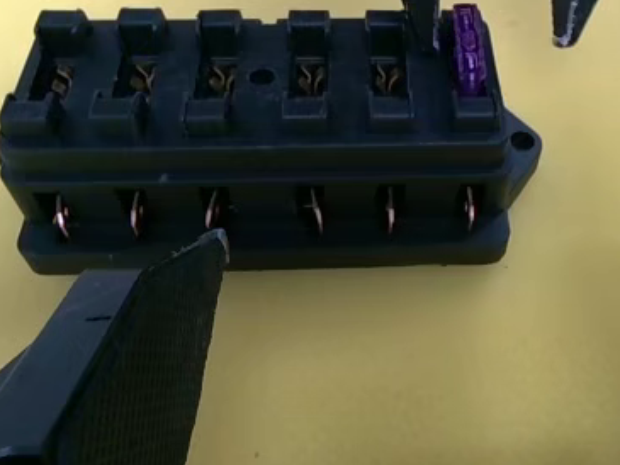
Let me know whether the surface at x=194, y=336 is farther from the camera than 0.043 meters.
yes
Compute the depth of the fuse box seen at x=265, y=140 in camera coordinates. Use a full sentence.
Seen from the camera, the fuse box seen at x=265, y=140 lies at a depth of 0.115 meters.
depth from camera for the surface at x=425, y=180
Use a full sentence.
The distance between the lens and the surface at x=425, y=180 is 0.116 meters.
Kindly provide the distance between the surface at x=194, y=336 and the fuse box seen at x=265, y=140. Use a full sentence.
The distance from the surface at x=194, y=336 to the fuse box seen at x=265, y=140 is 0.038 meters.
